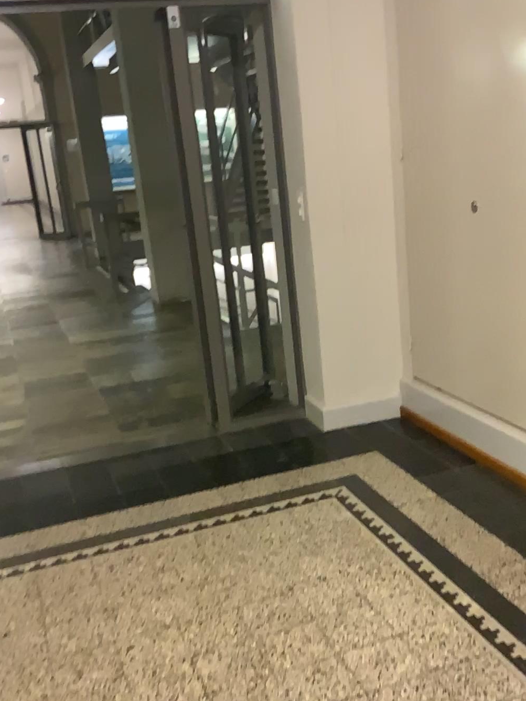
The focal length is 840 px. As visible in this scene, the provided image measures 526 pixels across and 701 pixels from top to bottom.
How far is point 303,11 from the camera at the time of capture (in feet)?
12.7

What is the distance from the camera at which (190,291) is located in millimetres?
4406

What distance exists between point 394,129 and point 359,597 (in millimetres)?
2391

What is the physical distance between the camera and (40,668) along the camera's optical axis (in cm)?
254

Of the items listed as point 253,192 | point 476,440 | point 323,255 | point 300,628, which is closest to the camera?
point 300,628

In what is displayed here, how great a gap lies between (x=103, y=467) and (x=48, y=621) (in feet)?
4.58

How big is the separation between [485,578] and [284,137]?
92.9 inches

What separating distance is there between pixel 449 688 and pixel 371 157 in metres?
2.68

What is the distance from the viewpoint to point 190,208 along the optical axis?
4206 millimetres

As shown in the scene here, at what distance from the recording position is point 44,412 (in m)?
5.00

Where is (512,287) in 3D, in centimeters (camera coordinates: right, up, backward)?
(100, 25, -332)

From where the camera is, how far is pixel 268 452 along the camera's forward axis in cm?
417

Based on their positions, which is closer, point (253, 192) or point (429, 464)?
point (429, 464)

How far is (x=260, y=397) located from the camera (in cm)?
482

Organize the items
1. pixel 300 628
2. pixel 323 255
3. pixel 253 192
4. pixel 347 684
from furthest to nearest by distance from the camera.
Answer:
pixel 253 192, pixel 323 255, pixel 300 628, pixel 347 684

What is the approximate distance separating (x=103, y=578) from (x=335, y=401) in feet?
5.70

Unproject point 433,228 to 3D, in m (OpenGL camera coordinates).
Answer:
(0.80, 0.57, -3.91)

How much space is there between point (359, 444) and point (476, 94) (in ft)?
5.70

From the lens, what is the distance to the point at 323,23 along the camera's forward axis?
391 cm

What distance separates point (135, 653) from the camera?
256 centimetres

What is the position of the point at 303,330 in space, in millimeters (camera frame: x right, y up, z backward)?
(213, 103, -4312)

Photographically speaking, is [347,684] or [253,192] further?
[253,192]
